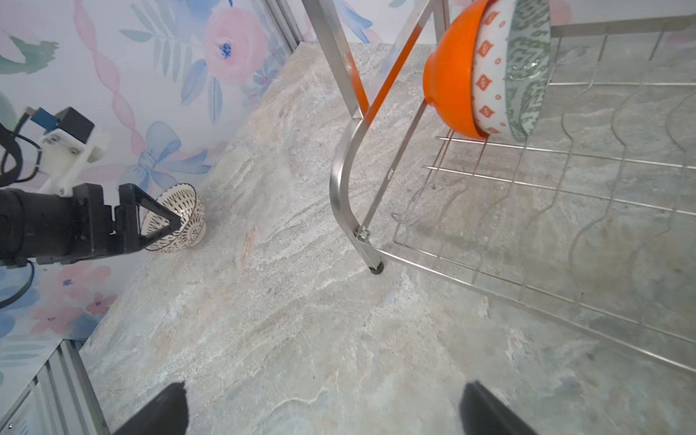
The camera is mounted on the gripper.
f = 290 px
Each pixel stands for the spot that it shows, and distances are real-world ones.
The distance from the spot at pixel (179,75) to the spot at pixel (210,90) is 61 millimeters.
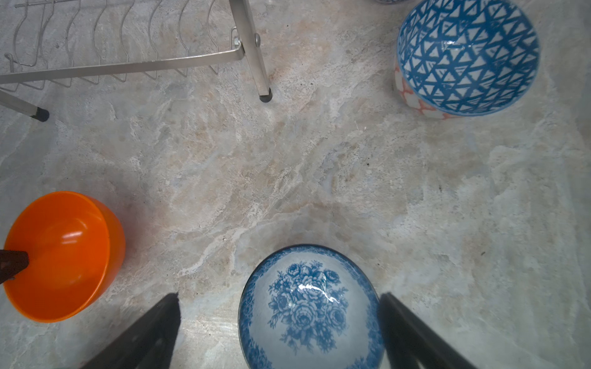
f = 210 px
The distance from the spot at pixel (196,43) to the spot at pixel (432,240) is 361 millimeters.
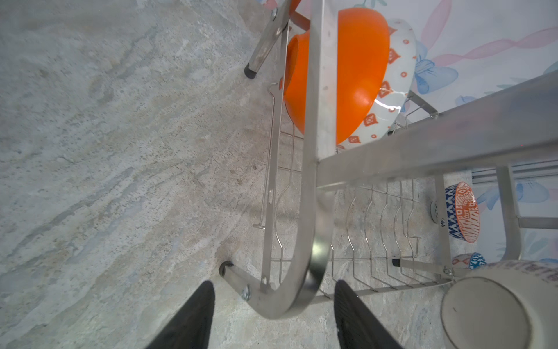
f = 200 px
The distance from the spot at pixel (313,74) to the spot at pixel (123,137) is 179 millimeters.
